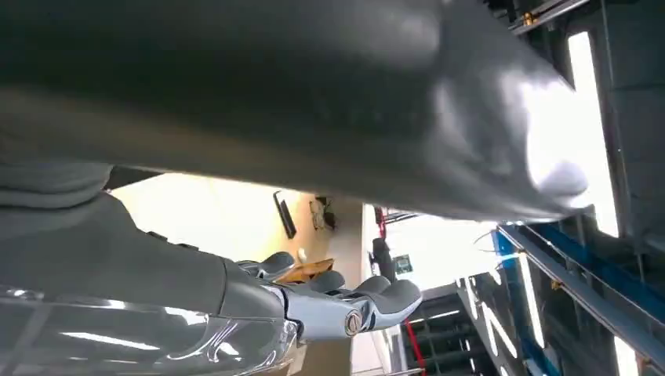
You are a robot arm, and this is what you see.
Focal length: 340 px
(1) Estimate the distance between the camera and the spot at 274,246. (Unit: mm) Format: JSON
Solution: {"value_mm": 953}
